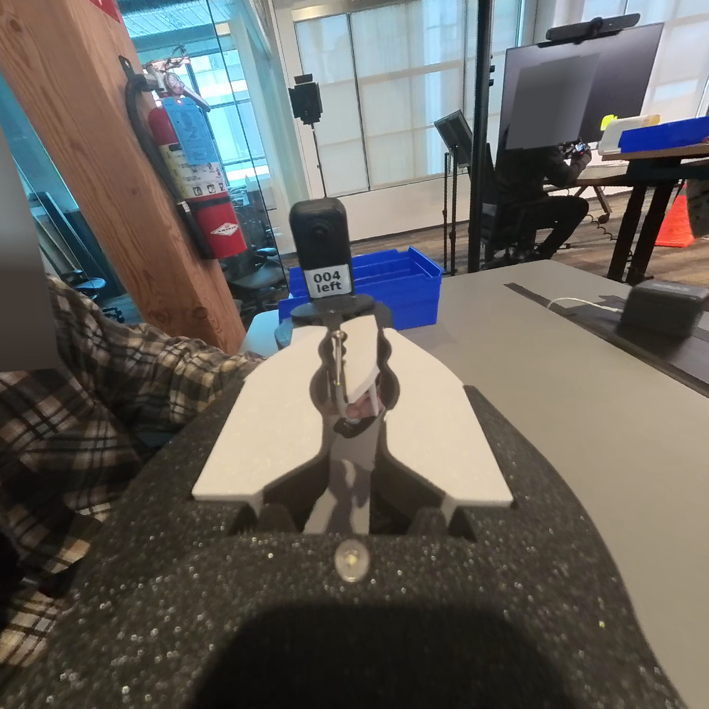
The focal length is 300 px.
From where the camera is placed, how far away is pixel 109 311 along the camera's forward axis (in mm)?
3128

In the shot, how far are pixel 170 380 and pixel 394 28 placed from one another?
552.4 cm

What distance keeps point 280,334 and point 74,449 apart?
0.863ft

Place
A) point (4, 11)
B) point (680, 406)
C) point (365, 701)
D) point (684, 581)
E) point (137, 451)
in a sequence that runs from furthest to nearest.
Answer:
point (4, 11), point (137, 451), point (680, 406), point (684, 581), point (365, 701)

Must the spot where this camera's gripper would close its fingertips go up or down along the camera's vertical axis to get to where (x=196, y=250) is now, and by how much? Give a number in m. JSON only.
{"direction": "up", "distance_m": 0.247}

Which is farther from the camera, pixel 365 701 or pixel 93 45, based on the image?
pixel 93 45

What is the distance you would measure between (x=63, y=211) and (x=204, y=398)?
4793 mm

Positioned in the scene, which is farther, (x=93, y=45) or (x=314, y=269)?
(x=93, y=45)

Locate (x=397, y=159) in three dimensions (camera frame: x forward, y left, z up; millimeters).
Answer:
(4602, -671, 3013)

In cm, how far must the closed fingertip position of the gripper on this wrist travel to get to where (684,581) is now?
27.4

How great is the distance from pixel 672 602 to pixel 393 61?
18.439 ft

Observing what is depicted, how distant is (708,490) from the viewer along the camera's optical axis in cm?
24.0

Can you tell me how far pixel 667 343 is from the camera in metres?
0.402

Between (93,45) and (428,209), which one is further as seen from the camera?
(428,209)

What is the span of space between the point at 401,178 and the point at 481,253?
2444mm

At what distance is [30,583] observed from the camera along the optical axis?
9.81 inches

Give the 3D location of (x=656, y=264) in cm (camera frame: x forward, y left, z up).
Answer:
(245.3, -249.2, 73.8)

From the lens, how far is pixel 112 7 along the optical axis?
574mm

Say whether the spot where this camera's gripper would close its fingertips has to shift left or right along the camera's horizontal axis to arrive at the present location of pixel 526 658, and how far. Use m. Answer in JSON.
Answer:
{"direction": "right", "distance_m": 0.023}

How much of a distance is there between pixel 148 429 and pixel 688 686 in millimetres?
535

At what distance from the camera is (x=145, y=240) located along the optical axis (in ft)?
2.160

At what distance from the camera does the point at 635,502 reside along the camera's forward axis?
0.241 m

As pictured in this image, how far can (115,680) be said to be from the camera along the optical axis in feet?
0.122

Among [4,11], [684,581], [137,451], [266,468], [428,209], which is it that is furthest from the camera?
[428,209]

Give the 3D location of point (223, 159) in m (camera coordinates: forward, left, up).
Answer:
(4.070, 1.796, 2.666)

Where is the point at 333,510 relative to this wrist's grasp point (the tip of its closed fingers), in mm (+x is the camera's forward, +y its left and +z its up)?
(131, 20, -153)

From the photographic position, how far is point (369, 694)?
3.7 centimetres
